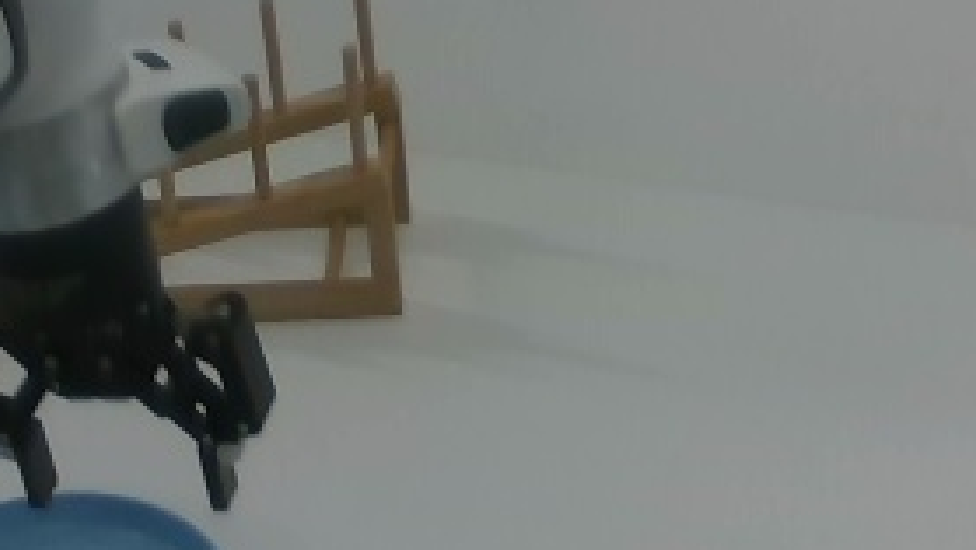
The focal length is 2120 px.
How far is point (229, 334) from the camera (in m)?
0.887
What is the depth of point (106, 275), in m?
0.869
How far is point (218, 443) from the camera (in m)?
0.919
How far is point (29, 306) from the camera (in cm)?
87.2
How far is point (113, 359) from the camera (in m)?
0.899
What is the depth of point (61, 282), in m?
0.863
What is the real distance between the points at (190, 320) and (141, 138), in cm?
8.9
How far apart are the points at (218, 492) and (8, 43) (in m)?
0.256
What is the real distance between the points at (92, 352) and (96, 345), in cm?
0.5
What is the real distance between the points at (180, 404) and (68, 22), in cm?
18.5
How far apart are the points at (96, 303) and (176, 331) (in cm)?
4.6
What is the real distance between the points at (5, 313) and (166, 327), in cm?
6.8
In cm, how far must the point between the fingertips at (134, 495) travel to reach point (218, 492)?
4.9
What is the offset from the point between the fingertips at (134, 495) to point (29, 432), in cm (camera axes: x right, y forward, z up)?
-4.7, -0.4, 2.9
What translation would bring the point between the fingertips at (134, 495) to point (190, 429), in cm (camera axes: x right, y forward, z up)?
2.6, -4.8, 3.5
